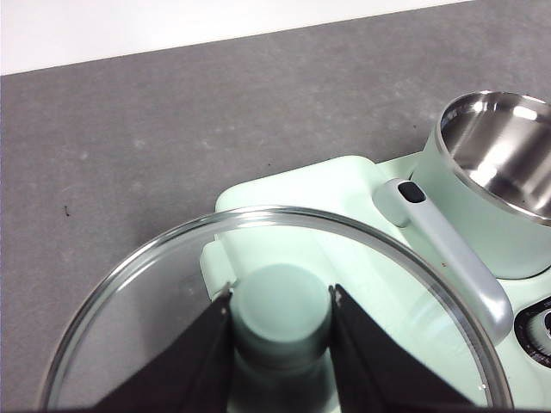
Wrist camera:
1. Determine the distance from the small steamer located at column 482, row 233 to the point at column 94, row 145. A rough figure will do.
Roughly 0.44 m in a straight line.
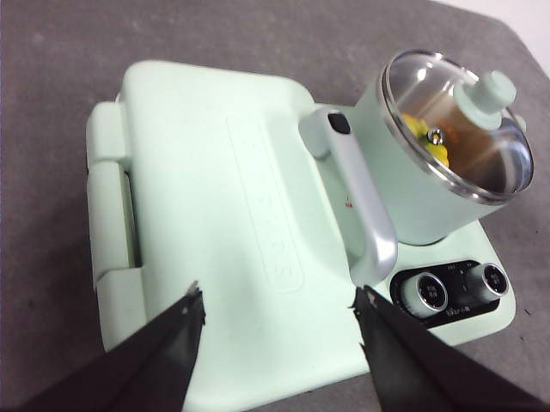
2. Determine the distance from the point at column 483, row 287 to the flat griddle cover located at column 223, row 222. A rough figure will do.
Roughly 0.25 m in a straight line.
